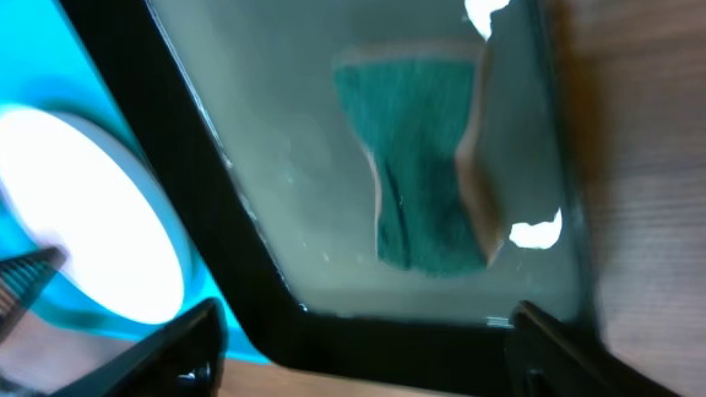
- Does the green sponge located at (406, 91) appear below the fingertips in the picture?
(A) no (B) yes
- (A)
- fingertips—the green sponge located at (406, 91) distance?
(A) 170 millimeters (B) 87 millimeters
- (B)
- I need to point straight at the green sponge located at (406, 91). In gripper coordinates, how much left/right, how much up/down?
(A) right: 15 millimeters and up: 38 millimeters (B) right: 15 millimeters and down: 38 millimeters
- (A)
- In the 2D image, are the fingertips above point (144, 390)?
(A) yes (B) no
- (A)
